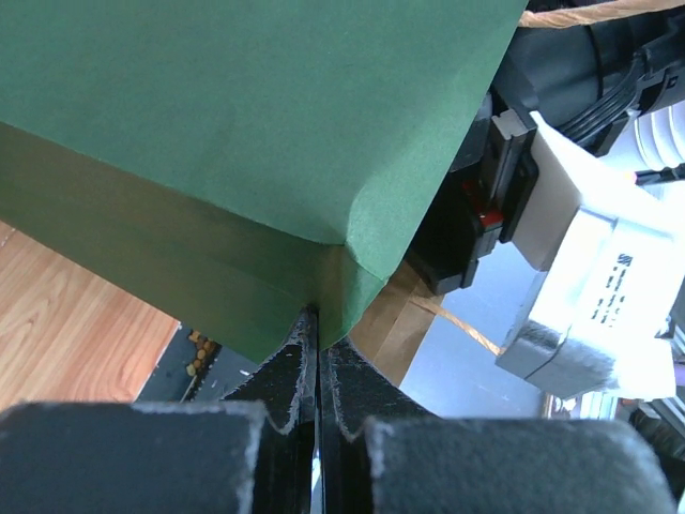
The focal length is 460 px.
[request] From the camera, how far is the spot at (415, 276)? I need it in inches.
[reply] Looks like 8.0 inches.
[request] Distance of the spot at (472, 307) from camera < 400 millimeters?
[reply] no
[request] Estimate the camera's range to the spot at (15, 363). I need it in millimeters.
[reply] Looks like 261 millimeters.
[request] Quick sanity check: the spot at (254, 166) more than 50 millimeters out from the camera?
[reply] yes
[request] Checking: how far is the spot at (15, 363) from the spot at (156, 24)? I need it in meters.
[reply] The distance is about 0.227 meters.
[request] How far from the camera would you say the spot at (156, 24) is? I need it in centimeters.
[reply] Approximately 13.8 centimeters.
